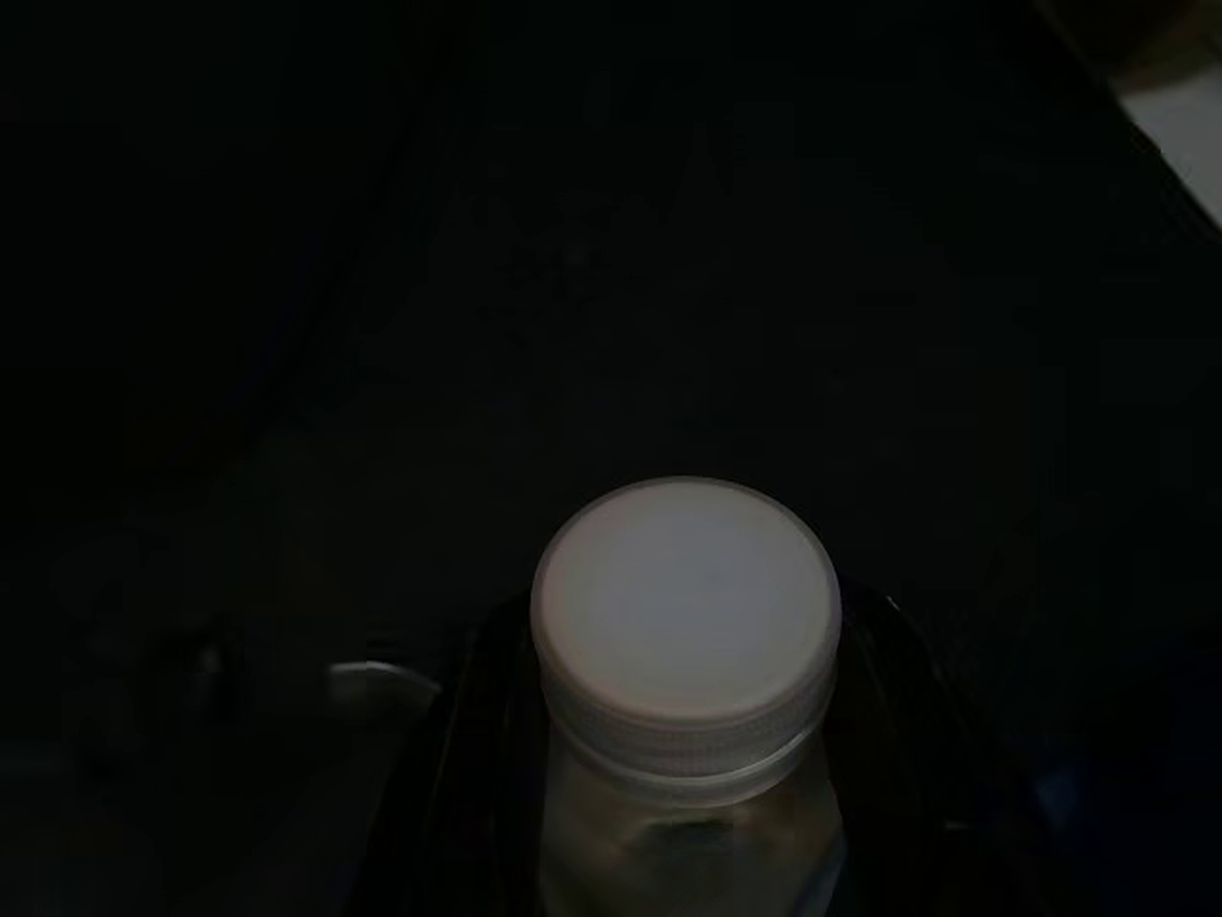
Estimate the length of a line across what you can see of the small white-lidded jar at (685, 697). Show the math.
Physical size ≈ 2.8 cm
Edge pixels: (545, 697), (829, 697)
Size in the image = 829 - 545 = 284 px
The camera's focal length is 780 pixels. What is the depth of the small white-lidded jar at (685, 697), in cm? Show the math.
Distance from the camera = focal length · physical size / size in the image = 780 · 2.8 / 284 = 7.7 cm
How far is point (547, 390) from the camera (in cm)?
61.3
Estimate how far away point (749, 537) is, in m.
0.087
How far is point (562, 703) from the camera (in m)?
0.076
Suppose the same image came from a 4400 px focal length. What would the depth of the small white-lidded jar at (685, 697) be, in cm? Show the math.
Distance from the camera = focal length · physical size / size in the image = 4400 · 2.8 / 284 = 43.4 cm
